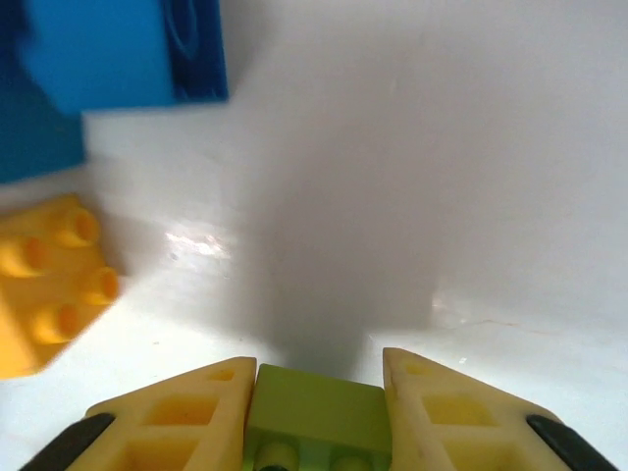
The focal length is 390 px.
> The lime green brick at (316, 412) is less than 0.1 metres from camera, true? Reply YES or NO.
YES
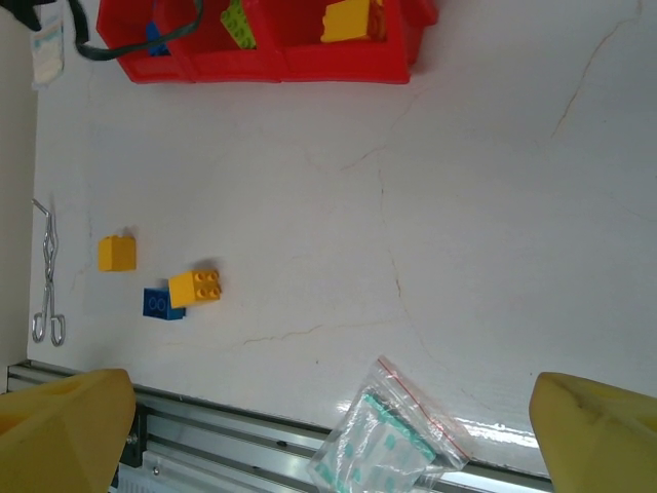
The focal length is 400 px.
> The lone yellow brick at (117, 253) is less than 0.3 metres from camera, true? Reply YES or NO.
NO
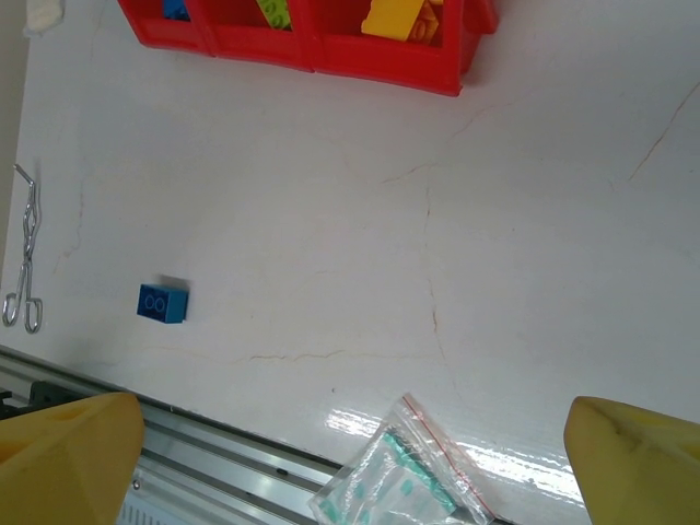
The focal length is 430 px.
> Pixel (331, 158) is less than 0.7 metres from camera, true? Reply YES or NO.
YES
